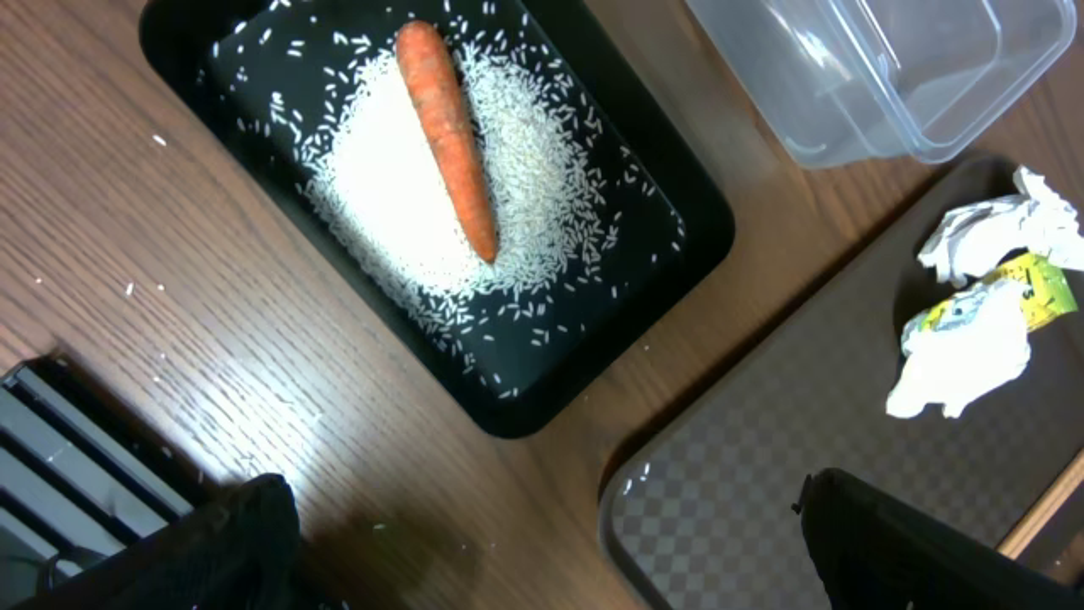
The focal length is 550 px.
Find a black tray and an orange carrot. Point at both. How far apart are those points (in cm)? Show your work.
Black tray: at (680, 200), depth ~ 33.9 cm
Orange carrot: at (424, 56), depth ~ 27.9 cm
Difference across the image ~ 15.7 cm
Depth difference = 33.9 - 27.9 = 6.0 cm
Distance = sqrt(difference across the image**2 + depth difference**2) = sqrt(15.7**2 + 6.0**2) = 16.8 cm
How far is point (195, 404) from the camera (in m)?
0.29
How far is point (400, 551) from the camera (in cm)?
31.8
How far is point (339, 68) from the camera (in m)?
0.29
